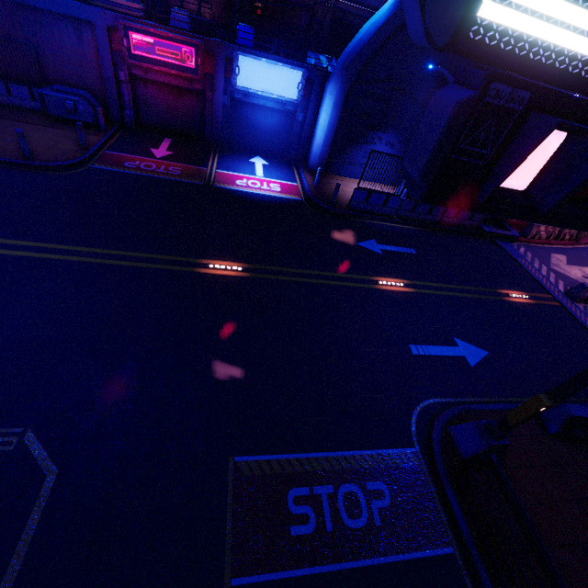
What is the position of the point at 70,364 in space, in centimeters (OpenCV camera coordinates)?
(-493, 155, 648)

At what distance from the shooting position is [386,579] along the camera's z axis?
505 cm

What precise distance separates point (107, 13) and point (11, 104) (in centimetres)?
678

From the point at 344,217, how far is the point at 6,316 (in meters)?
12.7

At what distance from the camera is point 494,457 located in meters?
5.56

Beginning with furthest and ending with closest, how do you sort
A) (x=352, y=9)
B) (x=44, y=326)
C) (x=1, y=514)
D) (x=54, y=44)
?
1. (x=352, y=9)
2. (x=54, y=44)
3. (x=44, y=326)
4. (x=1, y=514)

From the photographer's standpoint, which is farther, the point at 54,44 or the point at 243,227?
the point at 54,44

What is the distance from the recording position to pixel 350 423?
694 cm

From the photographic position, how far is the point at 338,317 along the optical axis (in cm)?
939

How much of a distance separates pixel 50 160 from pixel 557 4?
624 inches

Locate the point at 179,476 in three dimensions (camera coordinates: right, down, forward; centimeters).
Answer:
(-212, 338, 545)

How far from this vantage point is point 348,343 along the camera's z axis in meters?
8.71

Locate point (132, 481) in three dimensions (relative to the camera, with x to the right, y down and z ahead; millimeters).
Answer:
(-2875, 3350, 5242)

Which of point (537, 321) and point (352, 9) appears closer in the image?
point (537, 321)

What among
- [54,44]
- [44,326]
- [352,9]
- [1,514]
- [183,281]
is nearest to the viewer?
[1,514]

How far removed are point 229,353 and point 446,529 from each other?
588cm

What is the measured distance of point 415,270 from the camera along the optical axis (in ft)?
40.9

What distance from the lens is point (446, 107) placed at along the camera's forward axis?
1714 mm

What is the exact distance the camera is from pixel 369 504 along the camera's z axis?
5.81 metres

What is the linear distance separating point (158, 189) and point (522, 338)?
50.7 feet

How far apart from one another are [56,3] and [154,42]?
399 cm

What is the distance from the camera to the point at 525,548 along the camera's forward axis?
5.68m

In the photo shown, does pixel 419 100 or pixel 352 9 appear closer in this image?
pixel 419 100
